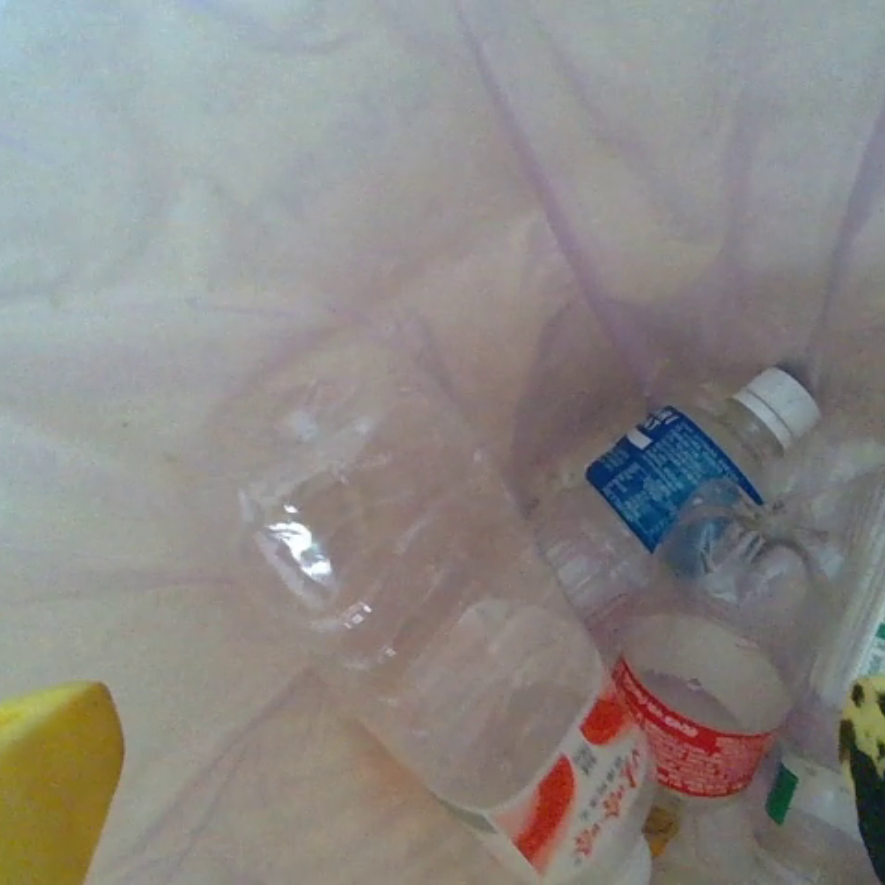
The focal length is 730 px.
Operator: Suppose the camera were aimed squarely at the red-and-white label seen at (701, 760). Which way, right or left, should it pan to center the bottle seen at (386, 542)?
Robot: left
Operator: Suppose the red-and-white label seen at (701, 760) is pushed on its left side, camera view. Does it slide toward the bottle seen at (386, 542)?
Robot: no
